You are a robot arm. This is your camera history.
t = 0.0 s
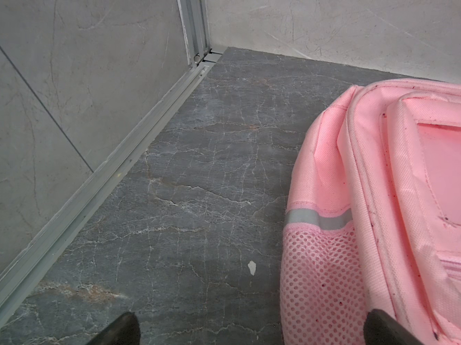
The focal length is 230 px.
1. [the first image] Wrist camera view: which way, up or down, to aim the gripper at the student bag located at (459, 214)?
up
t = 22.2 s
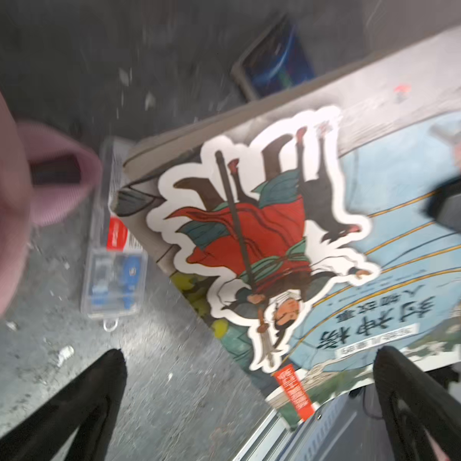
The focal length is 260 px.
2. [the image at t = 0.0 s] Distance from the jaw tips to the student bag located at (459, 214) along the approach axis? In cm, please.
6.5
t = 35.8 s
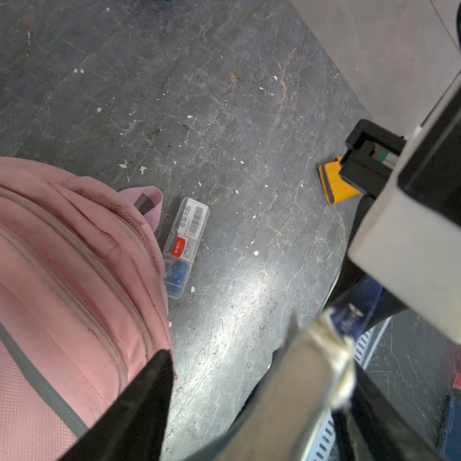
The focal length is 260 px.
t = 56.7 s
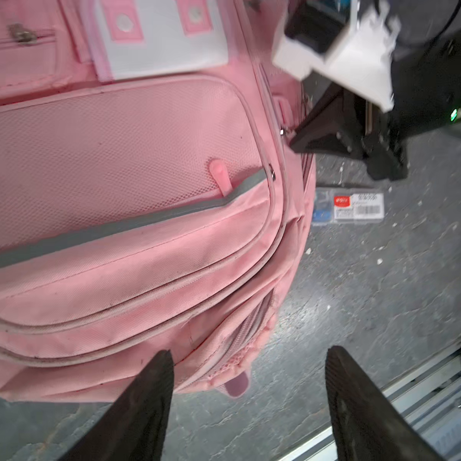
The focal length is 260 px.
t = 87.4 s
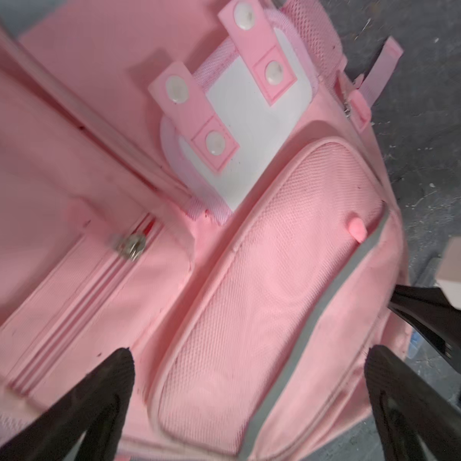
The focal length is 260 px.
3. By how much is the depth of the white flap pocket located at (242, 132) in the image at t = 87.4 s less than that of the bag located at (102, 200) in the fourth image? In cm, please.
2.9
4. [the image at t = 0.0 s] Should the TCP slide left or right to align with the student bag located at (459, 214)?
right
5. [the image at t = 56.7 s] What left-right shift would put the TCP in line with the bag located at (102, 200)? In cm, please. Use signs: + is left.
+10.6
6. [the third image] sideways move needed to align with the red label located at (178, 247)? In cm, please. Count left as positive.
+9.2
